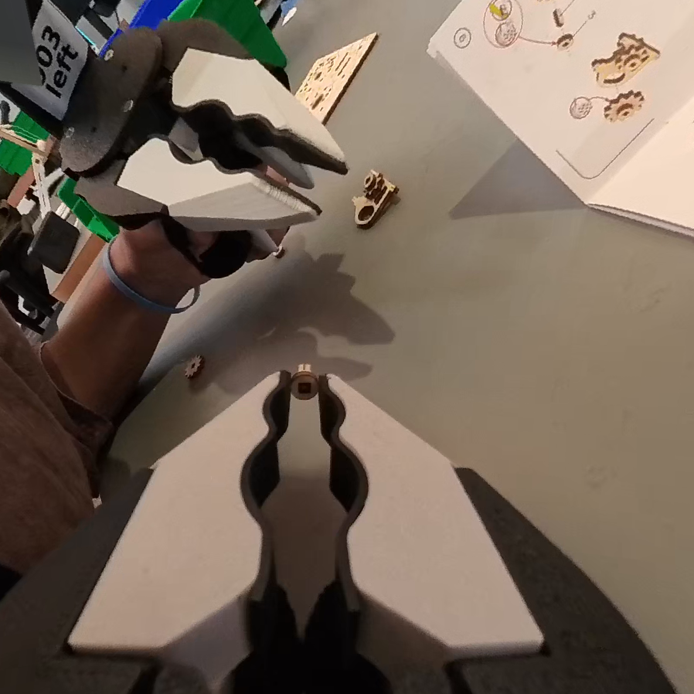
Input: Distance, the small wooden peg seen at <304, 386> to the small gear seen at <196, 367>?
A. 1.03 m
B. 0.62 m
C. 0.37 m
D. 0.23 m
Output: D
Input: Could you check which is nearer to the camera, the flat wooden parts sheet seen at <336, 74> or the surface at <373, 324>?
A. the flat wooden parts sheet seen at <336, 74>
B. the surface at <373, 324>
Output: B
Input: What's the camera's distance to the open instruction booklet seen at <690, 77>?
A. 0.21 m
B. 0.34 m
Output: A
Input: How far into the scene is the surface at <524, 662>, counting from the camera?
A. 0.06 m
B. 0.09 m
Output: A
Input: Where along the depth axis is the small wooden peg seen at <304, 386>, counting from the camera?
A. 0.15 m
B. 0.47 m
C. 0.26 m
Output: A
